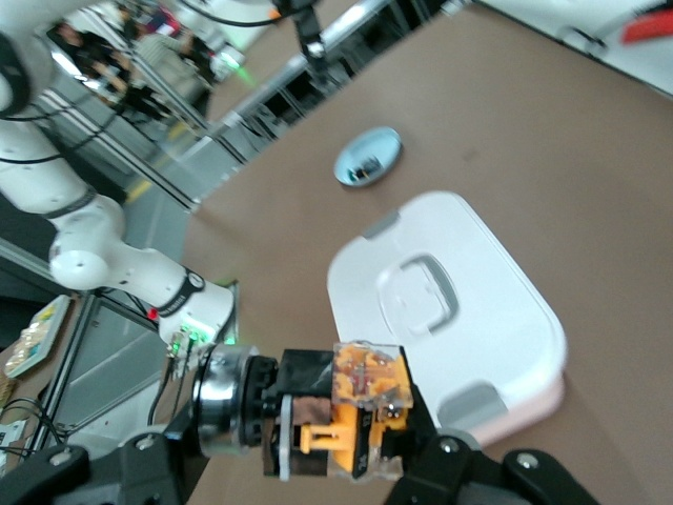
Relative to the camera, the surface at (365, 489) sits at a depth of 0.567 metres.
Relative to the camera, the switch seen at (352, 404) sits at a depth of 0.115 metres.
Relative to the camera, the white lidded box seen at (452, 305) sits at a depth of 0.479 metres.
